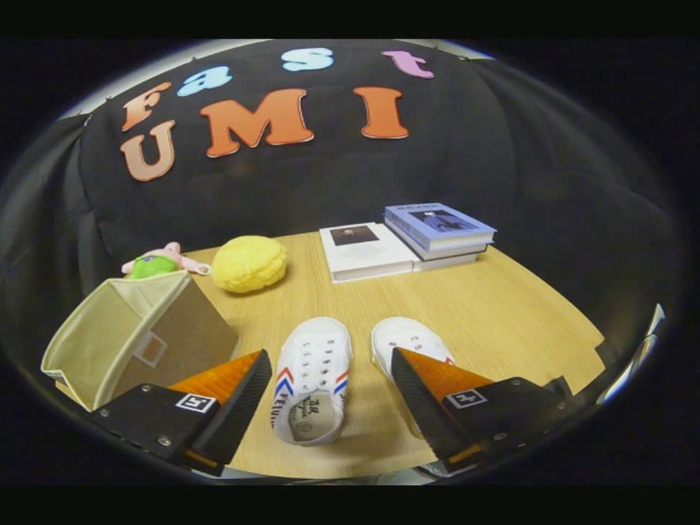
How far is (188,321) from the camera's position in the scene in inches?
8.00

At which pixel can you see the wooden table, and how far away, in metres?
(513, 313), 0.325 metres

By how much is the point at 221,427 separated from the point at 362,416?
0.197m

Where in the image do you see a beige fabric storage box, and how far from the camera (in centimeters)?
(137, 336), 12.5 centimeters

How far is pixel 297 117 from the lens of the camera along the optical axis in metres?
0.615

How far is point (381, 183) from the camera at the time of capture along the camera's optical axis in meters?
0.778

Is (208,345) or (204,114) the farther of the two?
(204,114)

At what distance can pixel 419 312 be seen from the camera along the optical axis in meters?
0.357

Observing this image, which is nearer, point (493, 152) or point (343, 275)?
point (343, 275)

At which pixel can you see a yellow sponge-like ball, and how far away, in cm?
[249,264], 39.0 cm

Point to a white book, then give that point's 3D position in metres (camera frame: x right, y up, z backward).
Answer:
[367,251], at (0.037, 0.028, -0.512)

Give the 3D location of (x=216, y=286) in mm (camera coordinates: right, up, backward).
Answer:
(-290, -60, -463)

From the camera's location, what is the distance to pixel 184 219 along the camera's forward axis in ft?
2.405

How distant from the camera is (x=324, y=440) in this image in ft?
0.438

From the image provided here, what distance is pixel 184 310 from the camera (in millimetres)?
199

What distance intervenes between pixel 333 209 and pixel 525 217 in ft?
2.611

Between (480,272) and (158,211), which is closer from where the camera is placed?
(480,272)

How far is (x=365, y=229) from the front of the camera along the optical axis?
64.5 cm

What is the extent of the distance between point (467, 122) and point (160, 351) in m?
1.073

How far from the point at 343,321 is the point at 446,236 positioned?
0.258m

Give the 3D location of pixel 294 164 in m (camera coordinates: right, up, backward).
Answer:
(-0.174, 0.368, -0.702)
